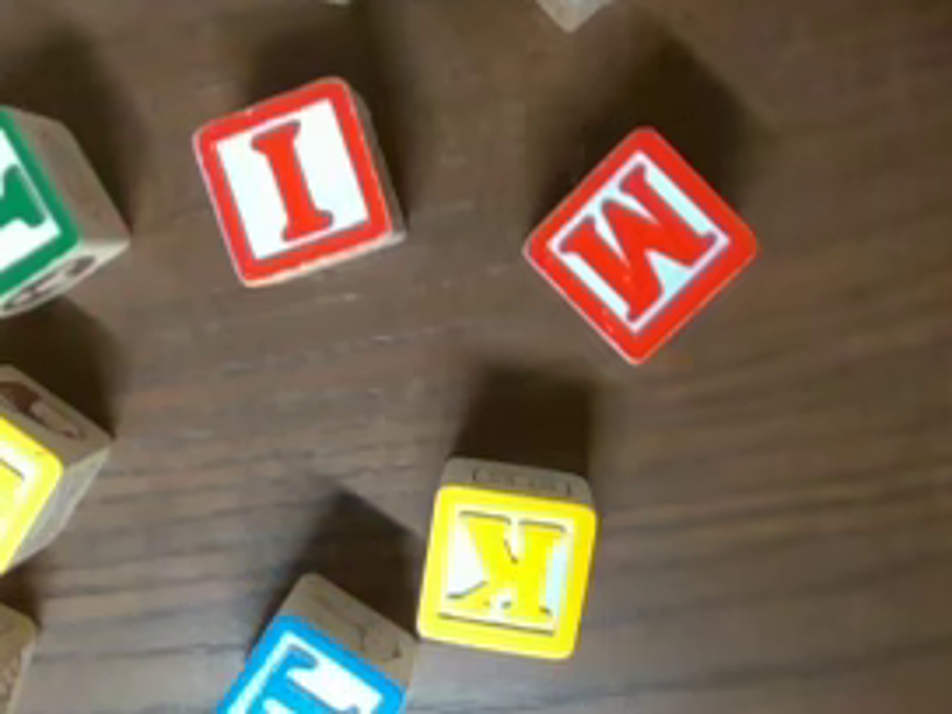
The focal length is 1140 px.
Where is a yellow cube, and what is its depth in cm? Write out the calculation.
Position in the image: (516, 519)
Endpoints: (428, 547), (591, 572)
Apparent span = sqrt((591 - 428)^2 + (572 - 547)^2) = 165 px
Actual span ≈ 3.1 cm
Distance = focal length * actual span / apparent span = 1140 * 3.1 / 165 = 21.4 cm
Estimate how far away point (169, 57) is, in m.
0.231
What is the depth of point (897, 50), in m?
0.212
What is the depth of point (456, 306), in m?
0.234
